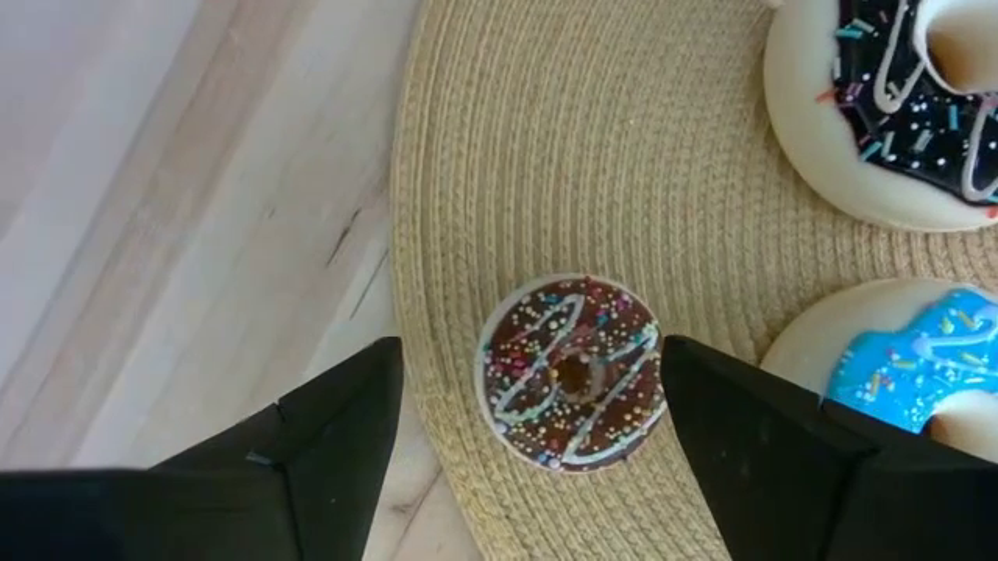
### How much do the fingers need to go left or right to get in line with the small chocolate sprinkled donut at (573, 395), in cm?
0.7 to the right

### What is the up/down distance the TCP must travel in the tool frame to align with the small chocolate sprinkled donut at (573, 395), in cm?
1.0 down

